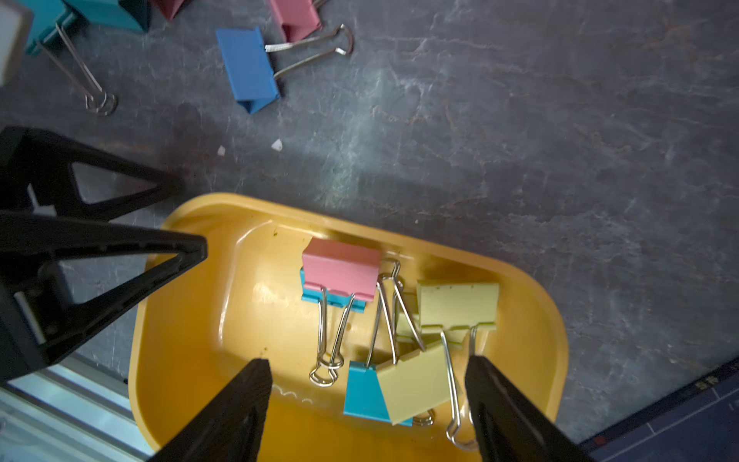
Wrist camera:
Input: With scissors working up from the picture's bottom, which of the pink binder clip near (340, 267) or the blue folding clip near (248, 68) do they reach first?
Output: the pink binder clip
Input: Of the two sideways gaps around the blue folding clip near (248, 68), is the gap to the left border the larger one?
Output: no
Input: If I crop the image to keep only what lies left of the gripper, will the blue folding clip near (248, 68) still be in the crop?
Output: yes
